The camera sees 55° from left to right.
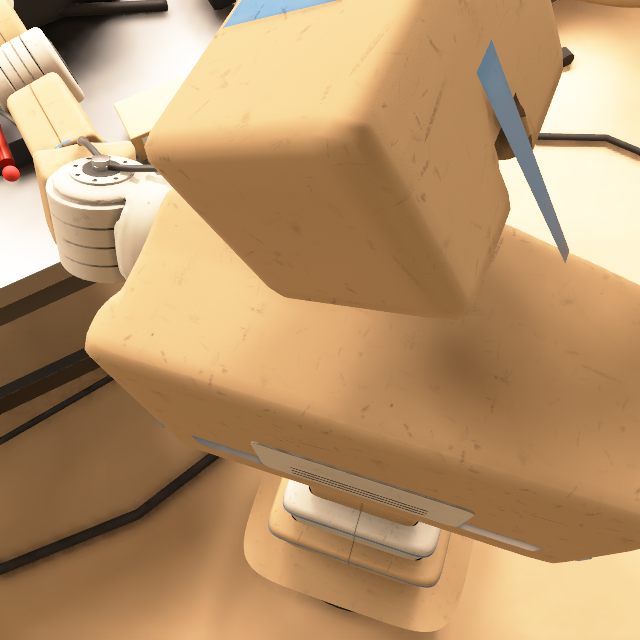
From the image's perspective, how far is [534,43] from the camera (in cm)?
30.0

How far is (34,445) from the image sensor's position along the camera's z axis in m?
1.71

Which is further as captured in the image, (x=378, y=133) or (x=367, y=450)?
(x=367, y=450)

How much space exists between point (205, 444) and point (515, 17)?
18.25 inches

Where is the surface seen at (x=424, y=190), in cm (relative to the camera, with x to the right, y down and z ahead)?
(4.0, -5.0, 23.4)

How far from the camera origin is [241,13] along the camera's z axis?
11.44 inches

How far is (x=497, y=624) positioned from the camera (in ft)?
4.86

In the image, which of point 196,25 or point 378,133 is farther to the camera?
point 196,25

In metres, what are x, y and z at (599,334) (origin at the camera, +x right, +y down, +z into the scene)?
(0.185, 0.010, 0.405)

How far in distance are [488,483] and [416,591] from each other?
107.6 cm

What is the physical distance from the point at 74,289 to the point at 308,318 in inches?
32.76

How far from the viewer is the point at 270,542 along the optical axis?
4.561 feet

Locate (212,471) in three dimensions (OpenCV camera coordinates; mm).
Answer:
(-292, 411, 1657)

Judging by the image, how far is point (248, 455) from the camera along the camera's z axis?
57.9cm

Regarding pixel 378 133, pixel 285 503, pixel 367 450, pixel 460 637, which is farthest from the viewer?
pixel 460 637

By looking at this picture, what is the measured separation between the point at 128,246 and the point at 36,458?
142.1cm

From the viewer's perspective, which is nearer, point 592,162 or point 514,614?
point 514,614

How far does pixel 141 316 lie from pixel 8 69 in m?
0.43

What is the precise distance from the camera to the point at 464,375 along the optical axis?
0.40 meters

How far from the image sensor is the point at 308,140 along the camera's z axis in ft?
0.70

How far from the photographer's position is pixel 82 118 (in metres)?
0.60

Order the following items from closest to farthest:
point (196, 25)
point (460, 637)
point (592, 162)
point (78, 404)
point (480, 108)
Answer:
point (480, 108), point (196, 25), point (460, 637), point (78, 404), point (592, 162)

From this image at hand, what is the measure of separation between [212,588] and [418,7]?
1568mm
